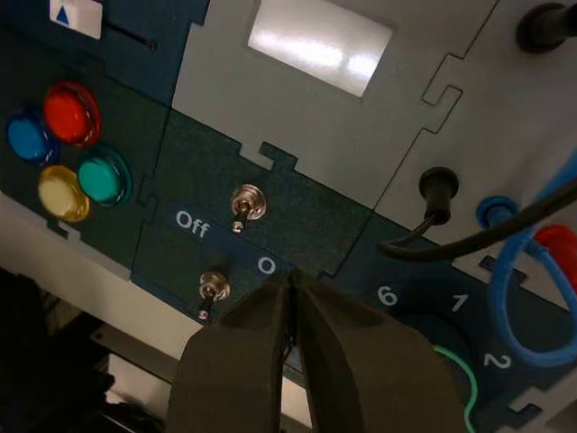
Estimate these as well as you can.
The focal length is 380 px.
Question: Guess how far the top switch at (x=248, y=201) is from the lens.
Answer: The top switch at (x=248, y=201) sits 6.6 inches from the camera.

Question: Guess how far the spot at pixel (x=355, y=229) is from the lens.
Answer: The spot at pixel (x=355, y=229) sits 6.5 inches from the camera.

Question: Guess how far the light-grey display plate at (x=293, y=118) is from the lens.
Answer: The light-grey display plate at (x=293, y=118) sits 6.1 inches from the camera.

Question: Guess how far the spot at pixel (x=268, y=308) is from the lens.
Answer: The spot at pixel (x=268, y=308) sits 4.0 inches from the camera.

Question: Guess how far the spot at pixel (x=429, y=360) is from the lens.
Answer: The spot at pixel (x=429, y=360) sits 2.9 inches from the camera.

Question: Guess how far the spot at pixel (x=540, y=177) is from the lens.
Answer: The spot at pixel (x=540, y=177) sits 5.4 inches from the camera.

